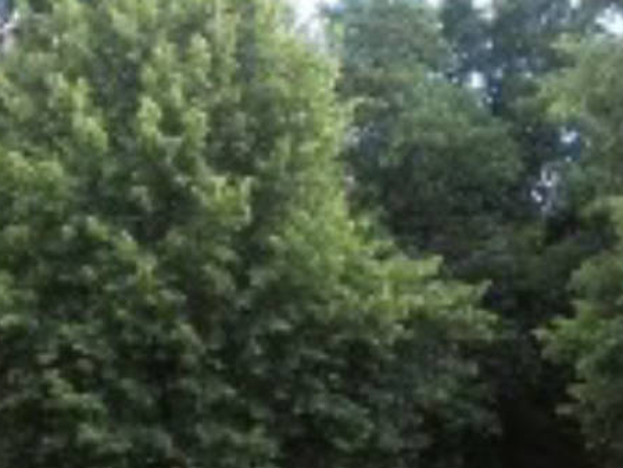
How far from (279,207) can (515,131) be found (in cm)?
965

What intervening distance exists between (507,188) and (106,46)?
945 cm

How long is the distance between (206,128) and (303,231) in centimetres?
182

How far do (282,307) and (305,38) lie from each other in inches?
202

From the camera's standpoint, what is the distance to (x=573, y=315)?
27.9 meters

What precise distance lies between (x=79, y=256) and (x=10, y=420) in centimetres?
230

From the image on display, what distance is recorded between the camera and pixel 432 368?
2634 cm

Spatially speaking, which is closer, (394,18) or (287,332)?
(287,332)

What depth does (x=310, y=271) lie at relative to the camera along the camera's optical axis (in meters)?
23.1

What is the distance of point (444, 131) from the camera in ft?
97.5

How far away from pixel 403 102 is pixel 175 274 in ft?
29.6

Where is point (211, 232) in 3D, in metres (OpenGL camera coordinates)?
(-1.26, 0.02, -22.50)

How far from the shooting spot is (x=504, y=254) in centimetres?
2935

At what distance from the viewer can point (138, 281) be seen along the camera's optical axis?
21.9 m

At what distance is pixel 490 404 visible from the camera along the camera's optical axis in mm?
28674

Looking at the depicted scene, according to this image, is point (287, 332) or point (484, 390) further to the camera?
point (484, 390)

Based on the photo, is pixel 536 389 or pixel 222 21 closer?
pixel 222 21

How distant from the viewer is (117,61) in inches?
954

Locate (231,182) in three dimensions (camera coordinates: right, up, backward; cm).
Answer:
(-105, 67, -2342)

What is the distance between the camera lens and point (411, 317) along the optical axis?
25667mm

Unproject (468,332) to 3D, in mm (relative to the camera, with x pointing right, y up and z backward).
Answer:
(2206, -1410, -25798)
